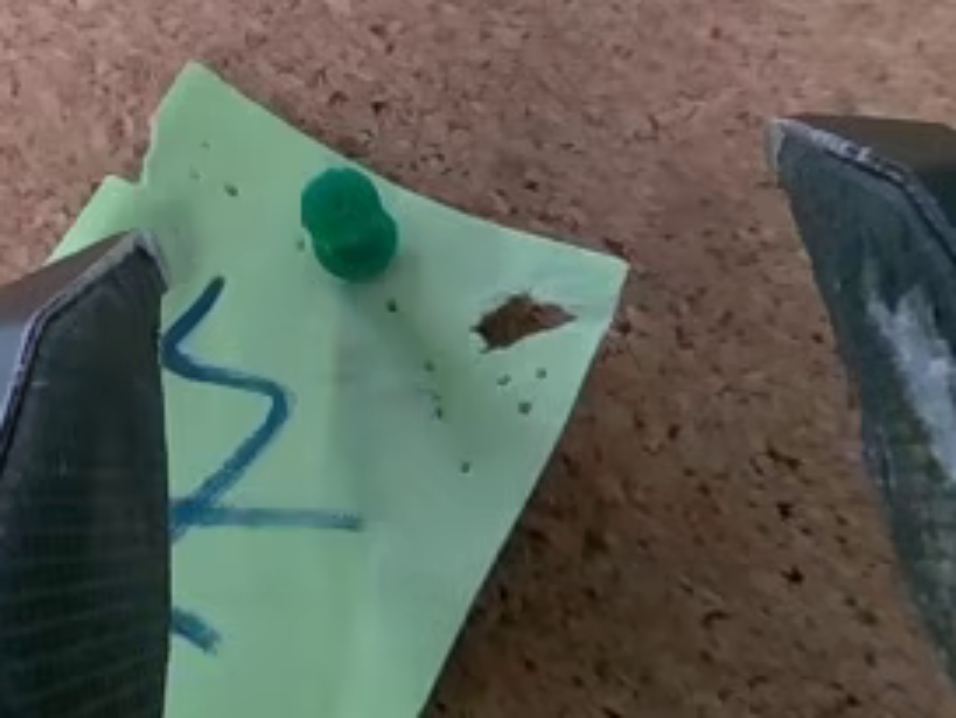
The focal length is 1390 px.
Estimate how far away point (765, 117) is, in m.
0.137
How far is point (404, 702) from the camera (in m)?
0.111
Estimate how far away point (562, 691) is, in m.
0.111
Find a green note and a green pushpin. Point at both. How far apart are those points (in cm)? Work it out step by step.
Green note: at (397, 436), depth ≈ 12.2 cm
Green pushpin: at (344, 215), depth ≈ 12.7 cm
Difference across the image ≈ 2.0 cm
Depth difference = 12.7 - 12.2 = 0.5 cm
Straight-line distance = sqrt(difference across the image^2 + depth difference^2) = sqrt(2.0^2 + 0.5^2) = 2.1 cm
